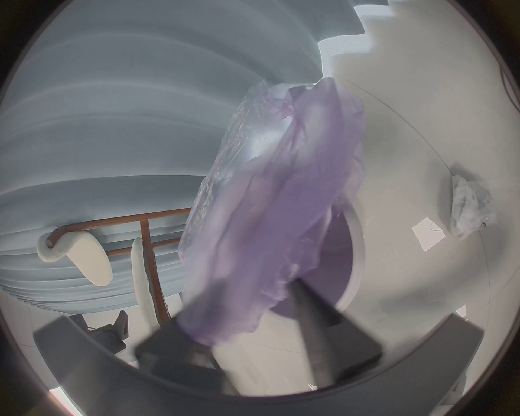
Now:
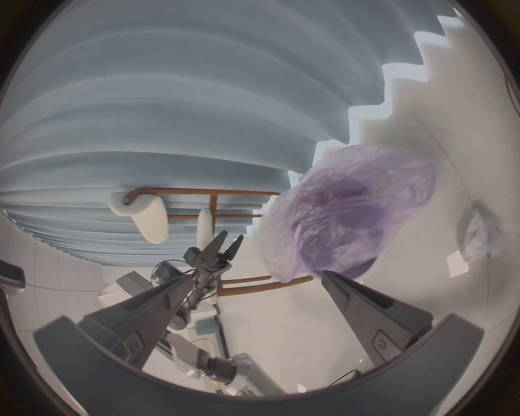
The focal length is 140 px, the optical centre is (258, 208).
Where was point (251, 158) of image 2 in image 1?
[172, 168]
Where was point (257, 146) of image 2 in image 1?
[178, 152]
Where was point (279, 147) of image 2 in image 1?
[207, 150]
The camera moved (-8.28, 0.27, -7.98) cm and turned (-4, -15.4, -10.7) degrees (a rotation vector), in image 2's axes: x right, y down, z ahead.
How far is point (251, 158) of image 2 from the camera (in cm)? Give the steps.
Match in image 1: (172, 168)
Lens distortion: too large to triangulate
Estimated depth ~ 44.1 cm
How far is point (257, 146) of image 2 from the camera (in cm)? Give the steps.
Match in image 1: (178, 152)
Lens distortion: too large to triangulate
Estimated depth ~ 43.4 cm
